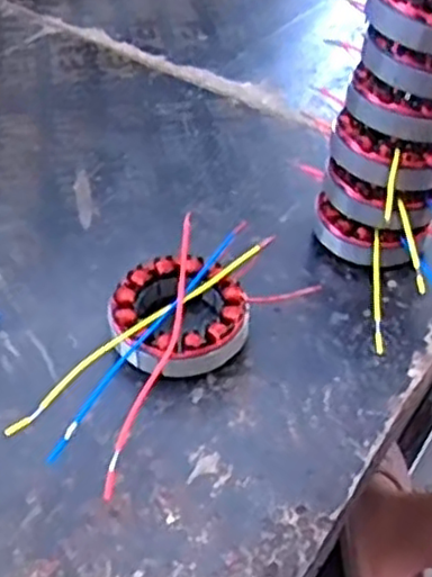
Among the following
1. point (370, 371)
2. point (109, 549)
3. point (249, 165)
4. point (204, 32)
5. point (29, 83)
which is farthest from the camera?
point (204, 32)

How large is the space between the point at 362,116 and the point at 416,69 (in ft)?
0.179

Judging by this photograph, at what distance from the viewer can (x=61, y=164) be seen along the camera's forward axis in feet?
2.062

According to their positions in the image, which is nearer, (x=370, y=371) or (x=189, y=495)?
(x=189, y=495)

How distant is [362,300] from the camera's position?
0.515 metres

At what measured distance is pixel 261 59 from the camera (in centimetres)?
76.5

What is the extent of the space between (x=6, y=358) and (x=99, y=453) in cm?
9.7

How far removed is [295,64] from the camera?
76.0cm

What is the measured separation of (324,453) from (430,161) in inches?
7.85

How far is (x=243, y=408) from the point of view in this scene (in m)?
0.456

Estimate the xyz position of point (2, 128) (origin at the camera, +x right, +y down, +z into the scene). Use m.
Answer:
(-0.183, -0.138, 0.660)

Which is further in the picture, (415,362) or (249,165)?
(249,165)

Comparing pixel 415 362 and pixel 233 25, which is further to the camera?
pixel 233 25

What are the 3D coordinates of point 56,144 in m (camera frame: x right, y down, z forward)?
(-0.135, -0.122, 0.648)

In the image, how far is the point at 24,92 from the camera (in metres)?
0.703

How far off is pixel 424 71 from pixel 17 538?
0.342 meters

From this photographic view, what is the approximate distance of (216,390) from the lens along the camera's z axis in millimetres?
465

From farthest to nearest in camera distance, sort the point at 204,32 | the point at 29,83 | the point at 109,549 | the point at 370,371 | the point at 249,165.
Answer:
the point at 204,32, the point at 29,83, the point at 249,165, the point at 370,371, the point at 109,549

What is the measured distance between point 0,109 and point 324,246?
32.9cm

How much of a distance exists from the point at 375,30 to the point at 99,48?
39.0cm

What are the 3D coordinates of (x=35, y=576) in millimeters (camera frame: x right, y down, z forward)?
(-89, 143, 382)

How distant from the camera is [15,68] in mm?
731

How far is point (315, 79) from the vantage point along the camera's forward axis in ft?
2.456
